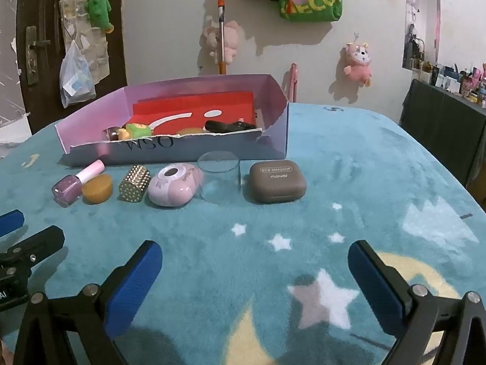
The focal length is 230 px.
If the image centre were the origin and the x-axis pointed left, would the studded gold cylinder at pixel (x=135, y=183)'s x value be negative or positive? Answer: positive
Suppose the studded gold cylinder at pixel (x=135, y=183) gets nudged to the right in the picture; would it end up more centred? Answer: yes
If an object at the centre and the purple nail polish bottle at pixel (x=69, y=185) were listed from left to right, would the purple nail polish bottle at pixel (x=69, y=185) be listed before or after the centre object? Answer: before
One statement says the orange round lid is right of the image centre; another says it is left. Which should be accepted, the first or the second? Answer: the second
